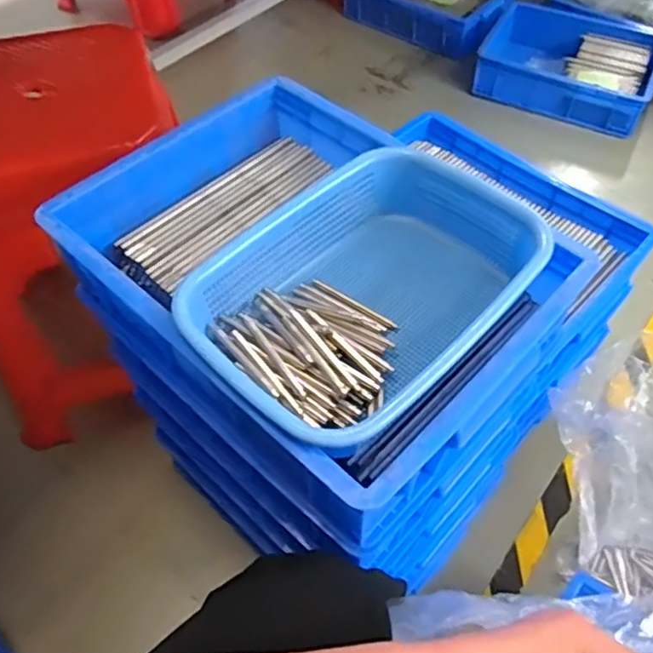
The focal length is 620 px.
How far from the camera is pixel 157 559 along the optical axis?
2.815 ft

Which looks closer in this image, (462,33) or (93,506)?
(93,506)

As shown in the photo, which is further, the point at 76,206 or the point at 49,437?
the point at 49,437

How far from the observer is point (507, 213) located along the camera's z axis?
529 mm

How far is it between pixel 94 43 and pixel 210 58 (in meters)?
0.85

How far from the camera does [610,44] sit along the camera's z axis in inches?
58.02

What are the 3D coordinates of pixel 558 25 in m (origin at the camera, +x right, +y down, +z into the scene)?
(0.581, -0.751, 1.527)

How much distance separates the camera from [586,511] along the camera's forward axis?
827 millimetres

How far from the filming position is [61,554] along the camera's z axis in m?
0.88

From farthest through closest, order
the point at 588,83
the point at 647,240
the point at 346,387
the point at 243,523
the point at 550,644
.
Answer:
the point at 588,83 > the point at 647,240 > the point at 243,523 > the point at 346,387 > the point at 550,644

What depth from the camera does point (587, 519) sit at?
82.6cm

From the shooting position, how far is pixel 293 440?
42.4cm

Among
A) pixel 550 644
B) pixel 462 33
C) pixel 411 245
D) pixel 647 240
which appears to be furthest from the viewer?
pixel 462 33

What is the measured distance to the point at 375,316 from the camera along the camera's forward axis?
1.798 ft

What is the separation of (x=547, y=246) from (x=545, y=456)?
21.02 inches

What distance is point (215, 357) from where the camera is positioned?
1.495 feet

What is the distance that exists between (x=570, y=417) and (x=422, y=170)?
48.2cm

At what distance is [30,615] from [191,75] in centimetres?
121.1

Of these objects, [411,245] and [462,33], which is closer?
[411,245]

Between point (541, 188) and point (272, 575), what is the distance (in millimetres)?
687

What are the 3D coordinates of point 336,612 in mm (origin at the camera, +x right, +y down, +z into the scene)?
(7, 188, 407)

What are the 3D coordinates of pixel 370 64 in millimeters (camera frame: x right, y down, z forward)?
(113, -664, 1563)

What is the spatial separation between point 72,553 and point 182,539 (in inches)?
6.32
